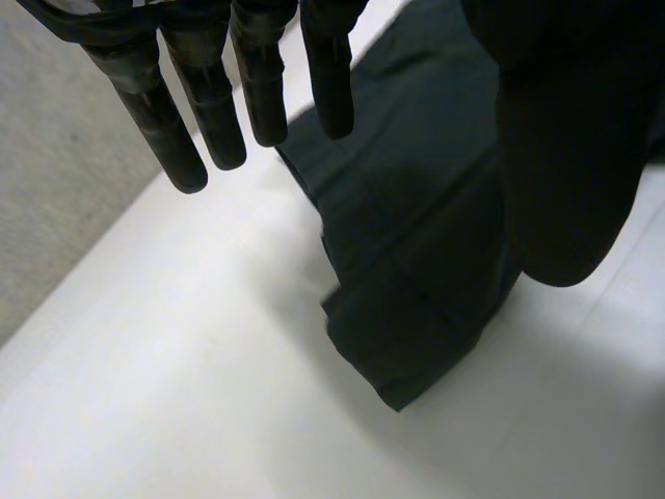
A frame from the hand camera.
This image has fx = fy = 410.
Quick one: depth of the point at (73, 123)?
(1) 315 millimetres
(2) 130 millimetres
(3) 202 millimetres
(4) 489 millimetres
(4)
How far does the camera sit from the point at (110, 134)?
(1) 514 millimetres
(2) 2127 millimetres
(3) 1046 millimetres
(1)
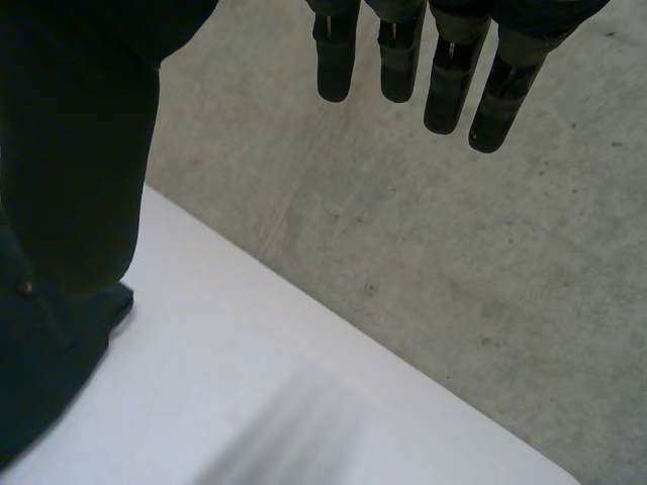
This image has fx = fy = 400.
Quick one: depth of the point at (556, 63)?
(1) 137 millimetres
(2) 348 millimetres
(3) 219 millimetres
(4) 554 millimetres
(4)
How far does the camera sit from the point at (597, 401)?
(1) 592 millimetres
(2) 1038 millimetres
(1)
